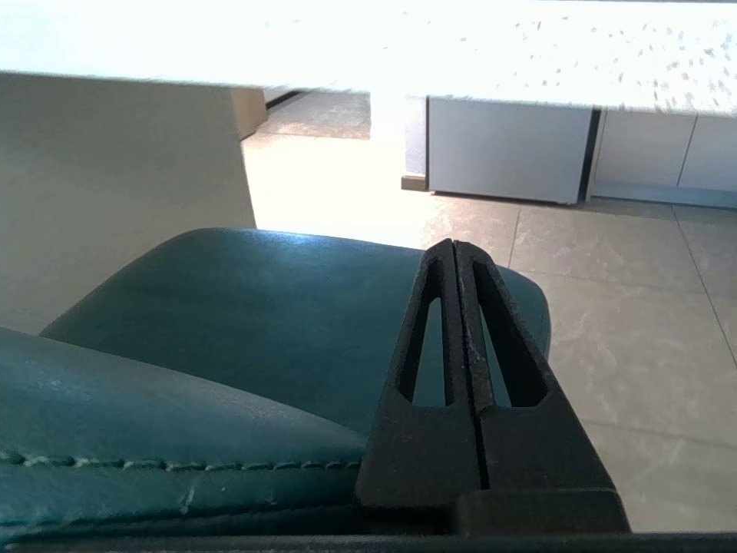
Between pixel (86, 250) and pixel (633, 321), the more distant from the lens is pixel (633, 321).
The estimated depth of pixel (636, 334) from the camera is 1.26 m.
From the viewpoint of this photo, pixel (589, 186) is 1.84 m away.
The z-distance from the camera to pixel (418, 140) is 1.98 m.
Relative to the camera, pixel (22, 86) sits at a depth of 0.55 m.
